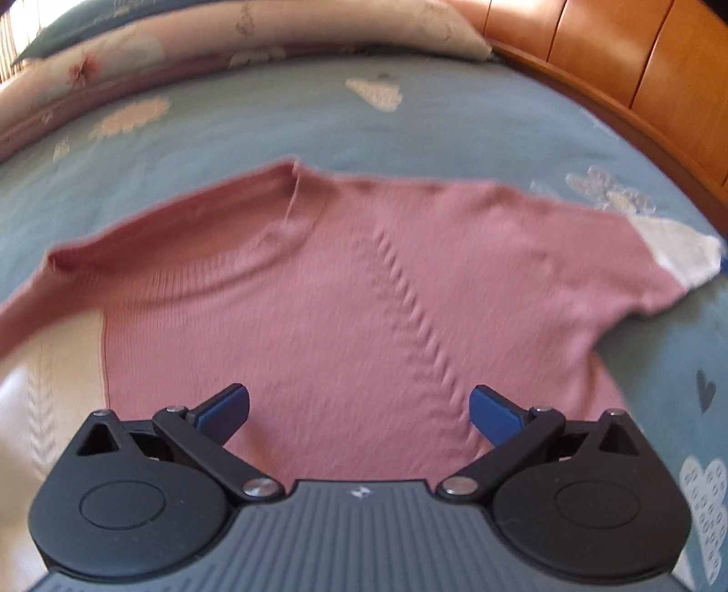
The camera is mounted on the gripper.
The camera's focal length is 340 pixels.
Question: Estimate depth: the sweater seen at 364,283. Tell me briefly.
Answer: Looks like 20.1cm.

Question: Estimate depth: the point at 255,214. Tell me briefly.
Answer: Looks like 23.2cm.

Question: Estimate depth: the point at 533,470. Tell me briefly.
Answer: Looks like 6.0cm.

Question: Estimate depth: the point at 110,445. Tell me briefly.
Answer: Looks like 7.3cm.

